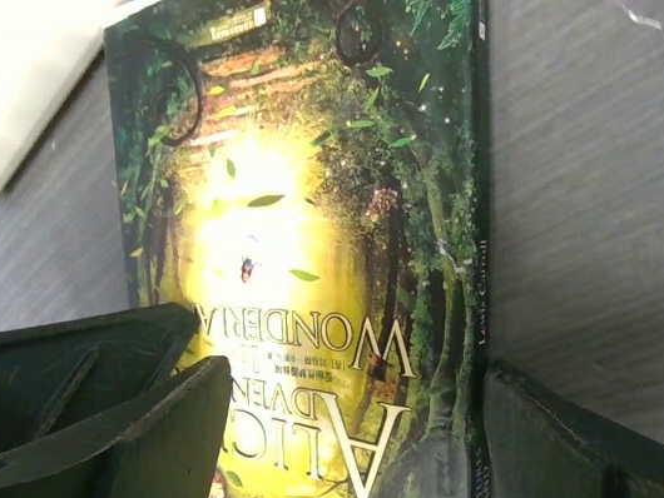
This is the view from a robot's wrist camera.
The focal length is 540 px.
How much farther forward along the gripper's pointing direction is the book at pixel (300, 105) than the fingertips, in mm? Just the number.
63
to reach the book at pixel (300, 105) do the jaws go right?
No
